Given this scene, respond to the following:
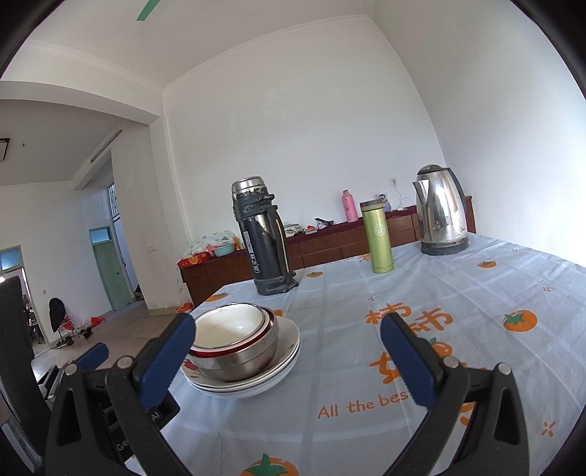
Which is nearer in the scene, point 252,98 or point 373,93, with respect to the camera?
point 373,93

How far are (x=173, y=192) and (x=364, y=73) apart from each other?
319.6cm

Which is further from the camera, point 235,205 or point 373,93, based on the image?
point 373,93

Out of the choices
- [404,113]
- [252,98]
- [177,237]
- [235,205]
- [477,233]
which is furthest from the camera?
[177,237]

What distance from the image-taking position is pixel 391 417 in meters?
0.150

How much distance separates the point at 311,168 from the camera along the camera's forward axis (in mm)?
2562

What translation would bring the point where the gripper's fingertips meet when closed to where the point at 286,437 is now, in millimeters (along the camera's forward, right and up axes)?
(33, -1, -144)

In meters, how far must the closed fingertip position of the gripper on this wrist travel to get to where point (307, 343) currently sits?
0.233

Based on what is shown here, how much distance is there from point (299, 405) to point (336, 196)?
8.402ft

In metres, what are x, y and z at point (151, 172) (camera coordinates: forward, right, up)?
(3.037, -2.221, 1.287)

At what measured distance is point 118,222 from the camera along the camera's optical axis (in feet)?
16.103

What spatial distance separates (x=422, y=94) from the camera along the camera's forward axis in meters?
1.964

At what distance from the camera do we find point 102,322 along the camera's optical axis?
12.404 ft

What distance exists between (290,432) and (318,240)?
2.208 meters

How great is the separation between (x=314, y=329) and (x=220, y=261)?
7.792ft

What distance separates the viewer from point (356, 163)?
243.3 centimetres

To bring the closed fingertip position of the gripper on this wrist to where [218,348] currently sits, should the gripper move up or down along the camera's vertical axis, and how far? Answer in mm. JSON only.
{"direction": "down", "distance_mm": 69}

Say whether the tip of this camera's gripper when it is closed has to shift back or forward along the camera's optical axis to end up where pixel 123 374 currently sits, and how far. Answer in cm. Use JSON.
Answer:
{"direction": "back", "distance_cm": 7.3}

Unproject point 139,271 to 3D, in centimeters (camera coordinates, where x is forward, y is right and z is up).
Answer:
(349.5, -271.6, -38.3)

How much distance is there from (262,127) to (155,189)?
1.965 metres

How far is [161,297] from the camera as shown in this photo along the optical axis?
11.296 ft

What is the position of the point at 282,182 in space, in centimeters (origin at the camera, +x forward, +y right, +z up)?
(267.1, -4.9, 84.2)

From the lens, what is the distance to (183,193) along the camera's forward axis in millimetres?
3012

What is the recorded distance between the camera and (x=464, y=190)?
1924 millimetres

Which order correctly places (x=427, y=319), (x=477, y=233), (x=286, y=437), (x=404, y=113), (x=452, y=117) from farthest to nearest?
1. (x=404, y=113)
2. (x=477, y=233)
3. (x=452, y=117)
4. (x=427, y=319)
5. (x=286, y=437)

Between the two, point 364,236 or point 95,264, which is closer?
point 364,236

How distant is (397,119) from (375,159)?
2.139 ft
